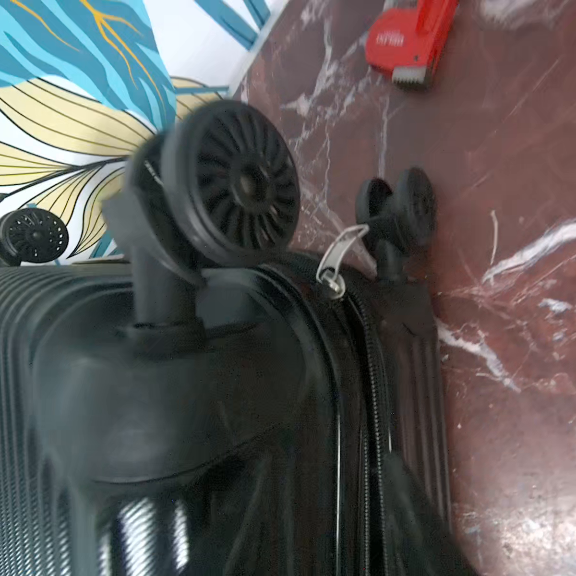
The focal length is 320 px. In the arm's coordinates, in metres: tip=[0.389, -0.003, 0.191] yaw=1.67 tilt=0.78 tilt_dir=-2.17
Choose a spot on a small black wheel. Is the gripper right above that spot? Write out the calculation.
Small black wheel: at (232, 186)
Spot straight below the gripper: (327, 469)
Offset right in the image ≈ -0.032 m
Offset up in the image ≈ 0.081 m
Image right, in the arm's axes = (cos(yaw), sin(yaw)) = (cos(1.67), sin(1.67)) = (-0.099, 0.995)
Image up, in the arm's axes = (-sin(yaw), cos(yaw)) = (-0.995, -0.099)
Move = offset right · image right + offset up · image up = -0.032 · (-0.099, 0.995) + 0.081 · (-0.995, -0.099) = (-0.077, -0.040) m
Target = tip + move = (0.389, -0.003) + (-0.077, -0.040) = (0.312, -0.043) m
Length of the move = √((-0.077)² + (-0.040)²) = 0.087 m
Lined up (within 0.02 m)? 0.087 ≥ 0.02, so no
